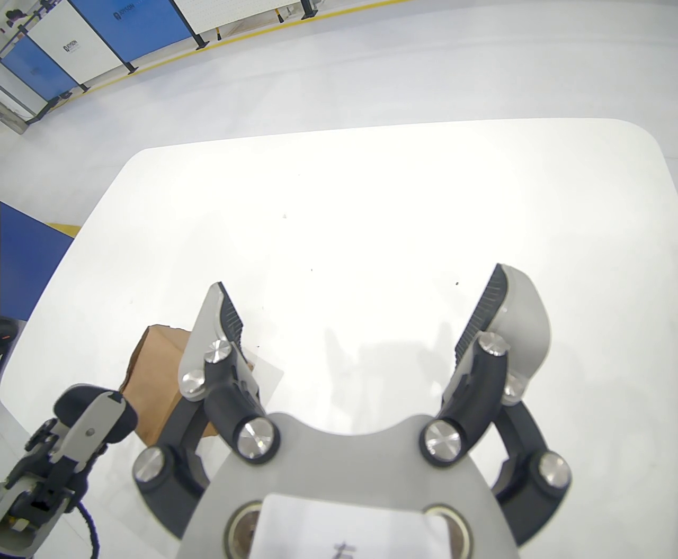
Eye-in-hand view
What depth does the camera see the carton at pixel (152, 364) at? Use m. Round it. Approx. 0.23m
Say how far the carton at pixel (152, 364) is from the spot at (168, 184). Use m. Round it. Approx. 0.42m
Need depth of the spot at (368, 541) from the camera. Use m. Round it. Approx. 0.04m
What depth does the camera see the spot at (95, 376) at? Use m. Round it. Approx. 0.34m
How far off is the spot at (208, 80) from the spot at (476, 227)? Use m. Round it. Approx. 3.06m
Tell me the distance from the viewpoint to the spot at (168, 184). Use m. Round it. Approx. 0.50m
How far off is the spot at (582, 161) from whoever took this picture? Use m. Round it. Approx. 0.28m
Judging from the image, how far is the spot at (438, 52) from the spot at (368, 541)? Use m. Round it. Approx. 2.14m
